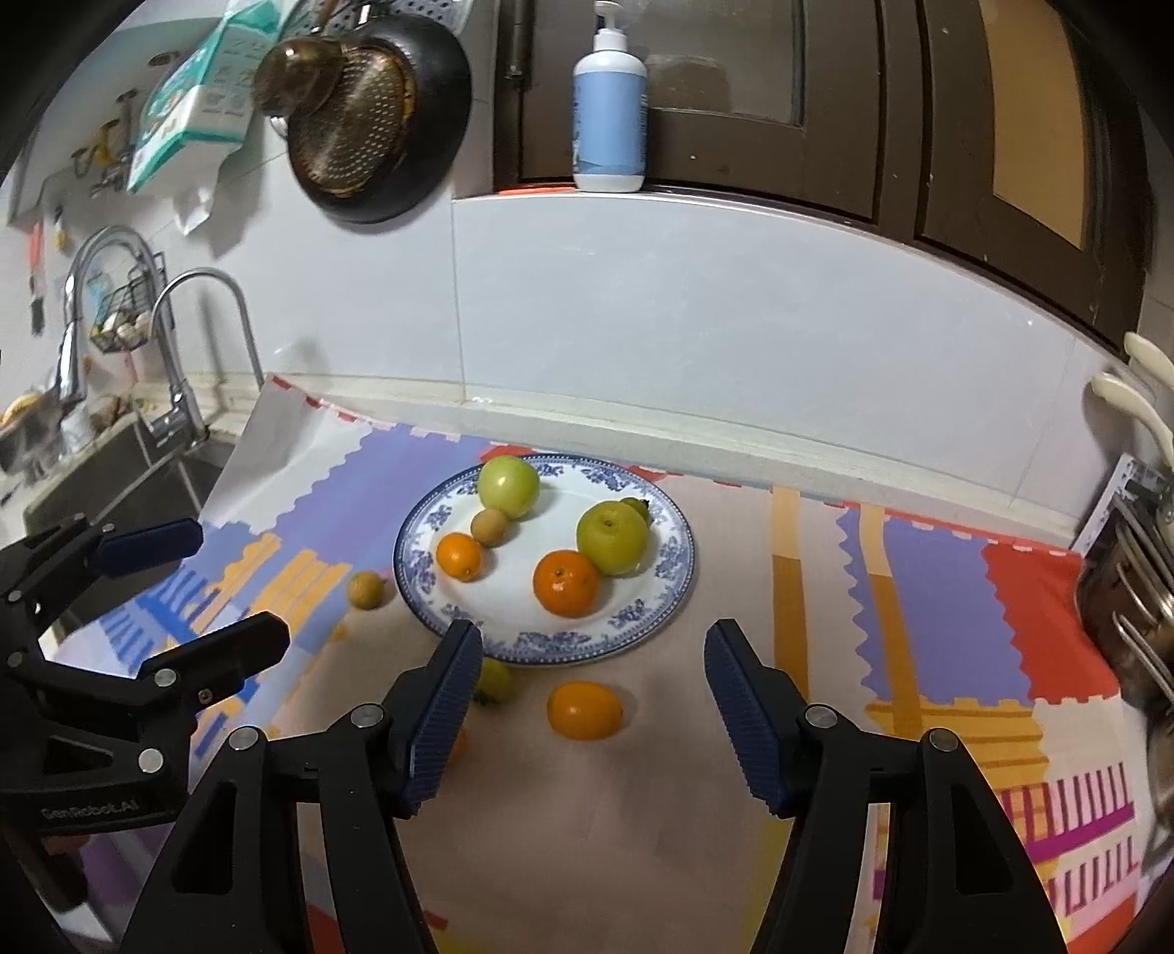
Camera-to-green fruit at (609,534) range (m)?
0.287
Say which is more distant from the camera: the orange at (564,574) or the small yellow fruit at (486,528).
small yellow fruit
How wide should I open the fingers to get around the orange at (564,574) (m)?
0.039
